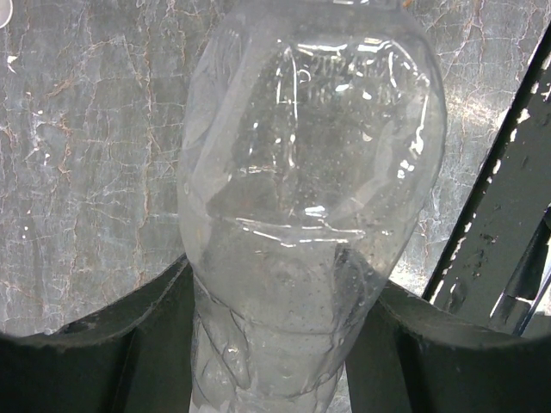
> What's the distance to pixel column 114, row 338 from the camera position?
6.4 cm
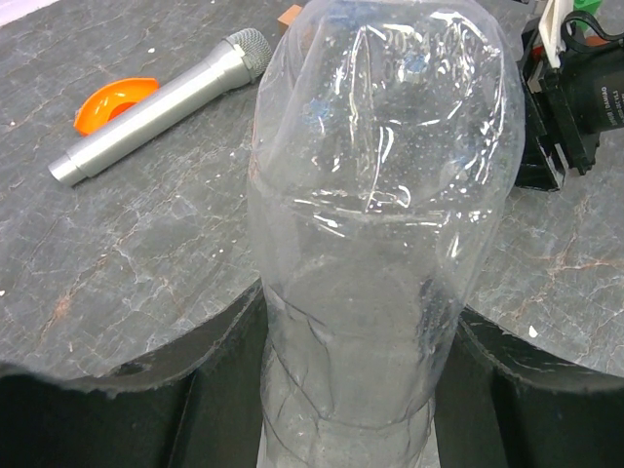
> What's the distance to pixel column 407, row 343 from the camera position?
10.9 cm
